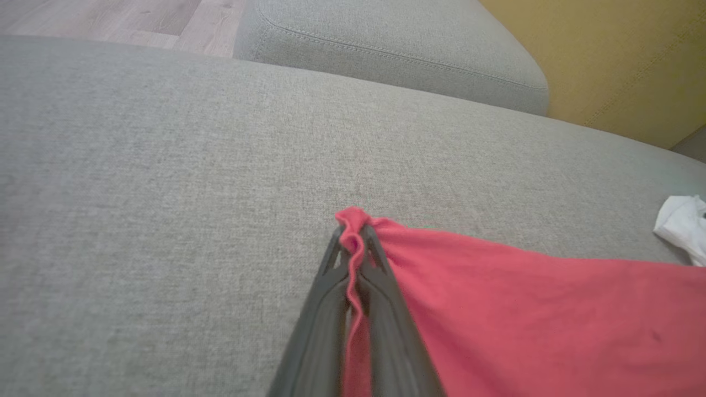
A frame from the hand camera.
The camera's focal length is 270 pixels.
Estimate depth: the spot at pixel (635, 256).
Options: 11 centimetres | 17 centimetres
17 centimetres
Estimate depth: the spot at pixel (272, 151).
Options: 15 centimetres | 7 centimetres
15 centimetres
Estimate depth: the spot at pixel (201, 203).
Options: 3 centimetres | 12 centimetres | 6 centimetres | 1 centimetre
12 centimetres
